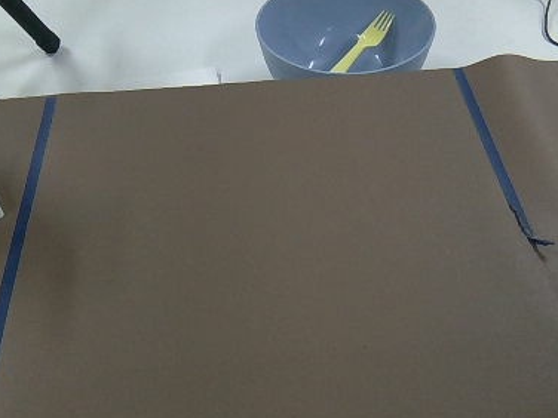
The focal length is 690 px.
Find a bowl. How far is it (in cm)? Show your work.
Pixel: (309, 24)
Endpoints: (257, 31), (433, 20)
Apparent size = sqrt((433 - 257)^2 + (31 - 20)^2) = 176 px
Actual size ≈ 19.5 cm
Distance from the camera = focal length * actual size / apparent size = 690 * 19.5 / 176 = 76.4 cm
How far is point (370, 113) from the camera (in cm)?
64.2
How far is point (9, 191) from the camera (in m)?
0.58
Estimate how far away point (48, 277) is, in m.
0.52
